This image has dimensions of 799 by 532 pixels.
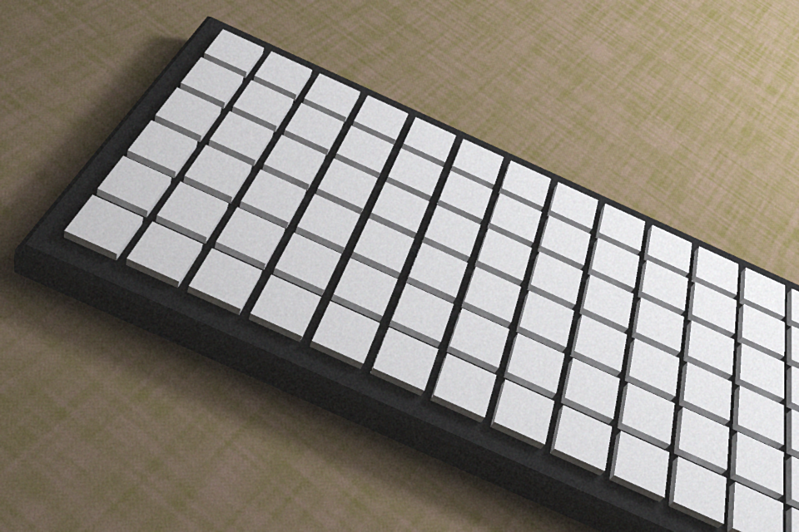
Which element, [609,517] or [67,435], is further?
[609,517]

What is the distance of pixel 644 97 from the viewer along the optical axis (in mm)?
436

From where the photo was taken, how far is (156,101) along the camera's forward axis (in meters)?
0.32

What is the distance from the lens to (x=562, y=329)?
1.009 feet

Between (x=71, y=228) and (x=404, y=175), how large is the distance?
11.1 centimetres

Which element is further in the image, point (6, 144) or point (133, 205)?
point (6, 144)

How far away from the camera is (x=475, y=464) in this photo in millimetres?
277

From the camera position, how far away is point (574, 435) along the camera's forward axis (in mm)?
283

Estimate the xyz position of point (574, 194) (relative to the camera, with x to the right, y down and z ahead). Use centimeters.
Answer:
(6.4, -2.6, 35.1)

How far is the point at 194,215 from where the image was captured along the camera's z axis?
29.0 cm

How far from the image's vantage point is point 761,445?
30.3cm

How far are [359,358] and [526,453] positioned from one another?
0.06 m

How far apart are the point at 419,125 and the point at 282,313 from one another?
0.10m

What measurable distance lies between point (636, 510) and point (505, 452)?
0.04 meters

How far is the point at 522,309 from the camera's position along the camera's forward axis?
0.31m

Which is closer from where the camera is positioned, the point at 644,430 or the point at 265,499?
the point at 265,499

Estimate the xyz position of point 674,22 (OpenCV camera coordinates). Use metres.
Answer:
(0.138, -0.123, 0.487)

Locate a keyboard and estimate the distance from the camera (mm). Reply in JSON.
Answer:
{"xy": [437, 293], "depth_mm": 303}
